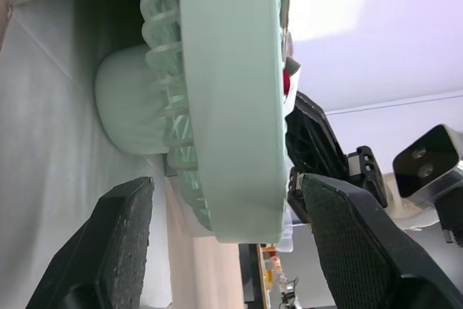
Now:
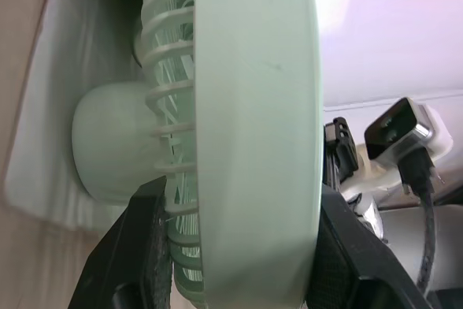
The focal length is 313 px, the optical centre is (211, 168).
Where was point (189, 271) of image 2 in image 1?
on the gripper
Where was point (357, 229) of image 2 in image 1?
on the gripper
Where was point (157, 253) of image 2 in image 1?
on the gripper
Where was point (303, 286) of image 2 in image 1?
on the gripper
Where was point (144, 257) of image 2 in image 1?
on the gripper
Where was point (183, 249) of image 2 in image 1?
on the gripper
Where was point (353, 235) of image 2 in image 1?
on the gripper
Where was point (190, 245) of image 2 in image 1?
on the gripper
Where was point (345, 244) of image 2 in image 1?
on the gripper
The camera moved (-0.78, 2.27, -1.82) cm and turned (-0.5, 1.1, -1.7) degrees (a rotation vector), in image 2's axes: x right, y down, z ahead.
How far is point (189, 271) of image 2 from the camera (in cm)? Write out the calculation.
Match in image 1: it moves with the camera, so can't triangulate
Depth ≈ 7.5 cm
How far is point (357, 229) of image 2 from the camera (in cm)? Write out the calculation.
Match in image 1: it moves with the camera, so can't triangulate
Depth ≈ 6.2 cm
